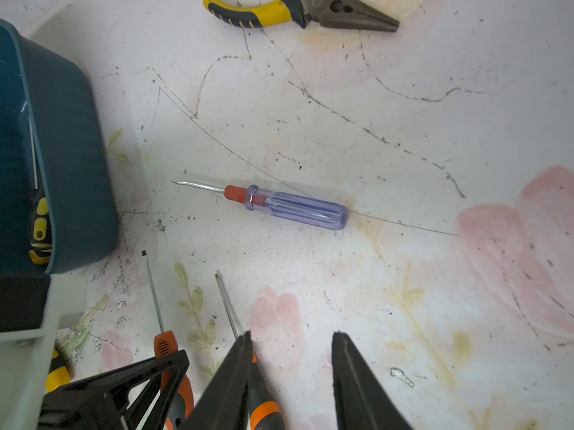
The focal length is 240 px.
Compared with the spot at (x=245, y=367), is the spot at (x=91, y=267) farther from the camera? yes
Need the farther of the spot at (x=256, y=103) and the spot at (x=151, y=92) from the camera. spot at (x=151, y=92)
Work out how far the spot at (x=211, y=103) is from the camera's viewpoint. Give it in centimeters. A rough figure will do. 23
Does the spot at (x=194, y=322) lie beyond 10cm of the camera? yes
